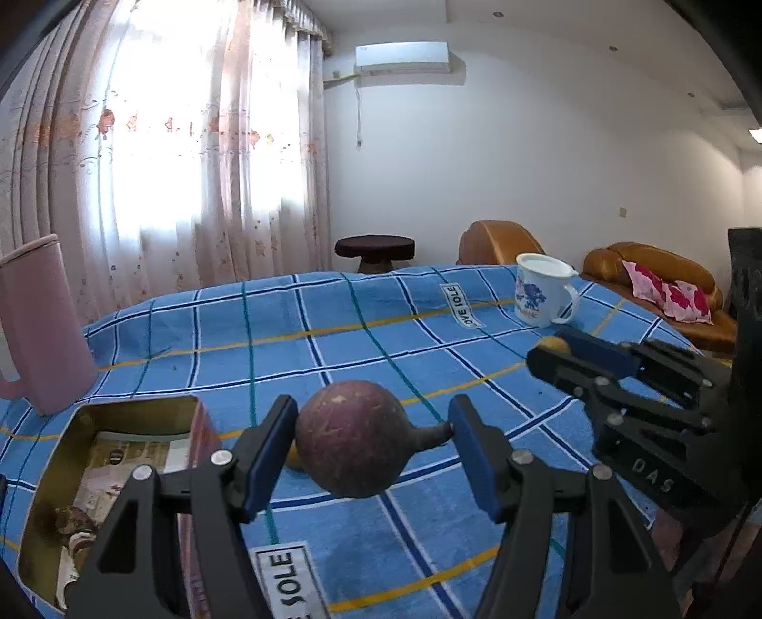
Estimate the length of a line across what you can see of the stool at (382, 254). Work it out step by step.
Real size ≈ 56.8 cm
Edges: (336, 254), (414, 254)
Apparent size = 414 − 336 = 78 px
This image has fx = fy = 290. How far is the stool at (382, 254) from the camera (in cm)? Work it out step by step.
Distance = focal length × real size / apparent size = 290 × 56.8 / 78 = 211.2 cm
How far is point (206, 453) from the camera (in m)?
0.168
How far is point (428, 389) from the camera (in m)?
0.282
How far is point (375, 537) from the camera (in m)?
0.146
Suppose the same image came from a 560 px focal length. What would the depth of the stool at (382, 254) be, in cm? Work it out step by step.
Distance = focal length × real size / apparent size = 560 × 56.8 / 78 = 407.8 cm
